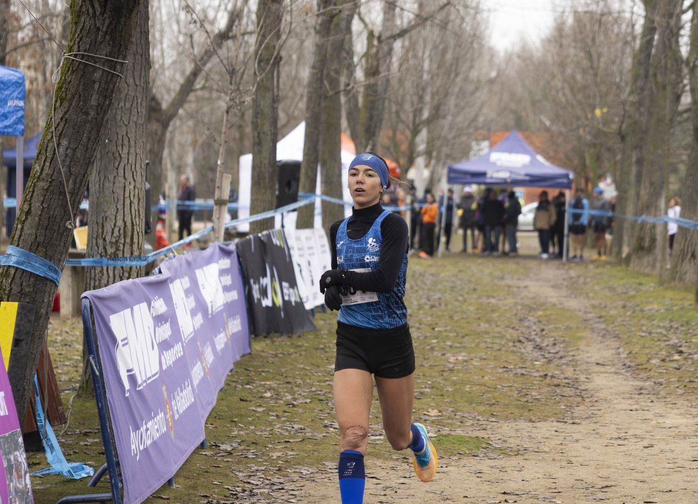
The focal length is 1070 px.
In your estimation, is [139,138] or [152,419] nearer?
[152,419]

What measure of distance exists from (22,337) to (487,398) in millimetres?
6017

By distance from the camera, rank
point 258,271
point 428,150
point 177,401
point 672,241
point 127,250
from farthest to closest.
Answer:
1. point 428,150
2. point 672,241
3. point 258,271
4. point 127,250
5. point 177,401

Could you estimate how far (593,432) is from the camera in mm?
9921

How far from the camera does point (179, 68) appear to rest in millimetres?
44067

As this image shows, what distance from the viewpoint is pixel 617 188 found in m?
35.8

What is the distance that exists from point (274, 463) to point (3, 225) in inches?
814

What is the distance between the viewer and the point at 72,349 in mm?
12653

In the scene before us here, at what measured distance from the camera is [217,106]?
51.7m

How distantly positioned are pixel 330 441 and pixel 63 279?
695 centimetres

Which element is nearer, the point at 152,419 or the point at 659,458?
the point at 152,419

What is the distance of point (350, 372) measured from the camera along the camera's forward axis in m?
5.93

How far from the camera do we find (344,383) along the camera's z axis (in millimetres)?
5921

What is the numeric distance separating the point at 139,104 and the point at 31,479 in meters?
3.86

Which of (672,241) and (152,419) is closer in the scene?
(152,419)

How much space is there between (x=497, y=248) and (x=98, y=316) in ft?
106

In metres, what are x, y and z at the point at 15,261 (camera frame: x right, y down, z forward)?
(-2.12, 0.06, 6.87)

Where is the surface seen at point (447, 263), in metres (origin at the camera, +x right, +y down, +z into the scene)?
(2.93, 0.35, 31.78)

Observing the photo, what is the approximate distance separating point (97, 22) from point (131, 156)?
3055 mm

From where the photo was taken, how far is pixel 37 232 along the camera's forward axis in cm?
697

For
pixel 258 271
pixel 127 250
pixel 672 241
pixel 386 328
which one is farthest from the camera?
pixel 672 241

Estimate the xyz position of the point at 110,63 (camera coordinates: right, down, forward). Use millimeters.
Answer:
(-1513, -1199, 6806)

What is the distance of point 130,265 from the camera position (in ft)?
31.5
